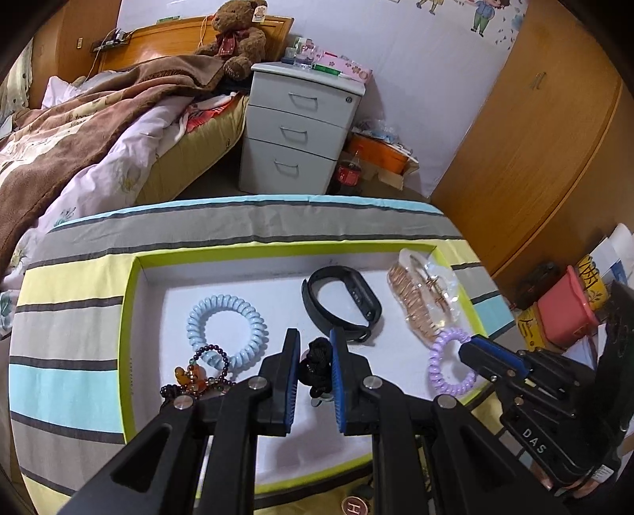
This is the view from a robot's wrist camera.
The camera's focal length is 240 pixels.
| camera range to point <130, 122> | 37.4cm |
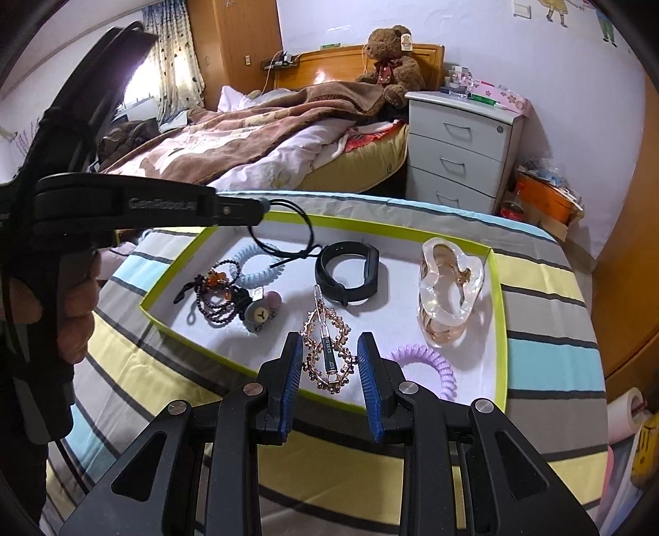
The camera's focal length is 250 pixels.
| camera range to point <254, 258> | 24.6cm |
